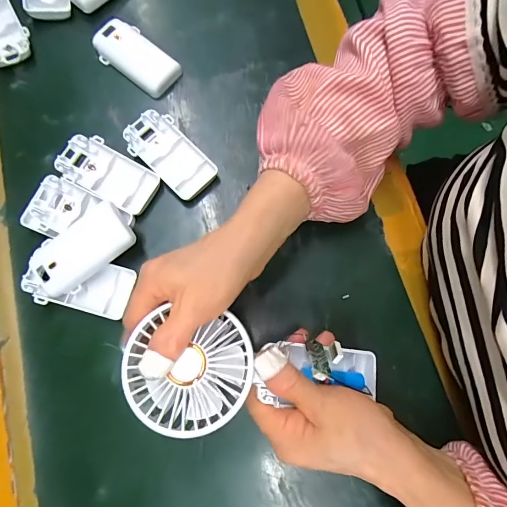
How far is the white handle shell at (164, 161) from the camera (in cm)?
34.7
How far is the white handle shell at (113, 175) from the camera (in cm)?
34.1
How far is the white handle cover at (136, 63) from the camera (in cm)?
36.9
